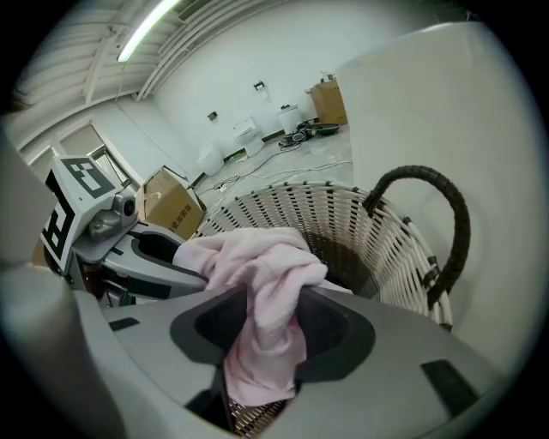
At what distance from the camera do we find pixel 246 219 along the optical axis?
309 millimetres

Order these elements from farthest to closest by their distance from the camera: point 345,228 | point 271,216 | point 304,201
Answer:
point 271,216
point 304,201
point 345,228

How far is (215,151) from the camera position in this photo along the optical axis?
2.350 metres

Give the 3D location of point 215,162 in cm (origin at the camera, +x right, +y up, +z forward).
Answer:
(-112.6, 121.0, 238.8)

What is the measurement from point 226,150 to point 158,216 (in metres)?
2.452

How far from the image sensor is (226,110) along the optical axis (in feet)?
6.621

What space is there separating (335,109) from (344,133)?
1.657 ft

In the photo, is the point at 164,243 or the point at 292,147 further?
the point at 292,147

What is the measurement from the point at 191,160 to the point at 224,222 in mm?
3297

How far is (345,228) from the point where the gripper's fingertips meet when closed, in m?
0.156

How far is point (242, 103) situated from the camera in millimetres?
1924

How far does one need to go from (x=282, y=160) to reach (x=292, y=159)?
0.139m

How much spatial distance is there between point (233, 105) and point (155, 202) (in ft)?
7.876

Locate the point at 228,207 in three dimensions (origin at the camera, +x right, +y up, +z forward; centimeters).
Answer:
(-9.8, 3.4, 28.9)

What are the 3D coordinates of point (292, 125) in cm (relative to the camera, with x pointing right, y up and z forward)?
(33.2, 146.7, 169.4)

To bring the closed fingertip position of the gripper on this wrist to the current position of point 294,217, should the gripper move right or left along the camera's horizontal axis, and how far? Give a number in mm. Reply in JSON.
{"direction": "right", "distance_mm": 55}

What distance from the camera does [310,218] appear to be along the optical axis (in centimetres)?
23.7

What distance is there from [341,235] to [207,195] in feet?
6.266

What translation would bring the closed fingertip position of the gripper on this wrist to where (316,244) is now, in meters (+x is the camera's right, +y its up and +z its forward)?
(0.109, 0.002, 0.171)

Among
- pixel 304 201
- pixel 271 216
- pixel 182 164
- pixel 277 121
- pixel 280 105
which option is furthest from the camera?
pixel 182 164

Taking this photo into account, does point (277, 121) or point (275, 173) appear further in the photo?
point (277, 121)

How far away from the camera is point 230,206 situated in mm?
289

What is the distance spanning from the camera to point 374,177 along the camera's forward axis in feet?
0.636

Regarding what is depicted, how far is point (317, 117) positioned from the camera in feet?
6.525

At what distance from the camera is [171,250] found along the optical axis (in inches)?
5.82
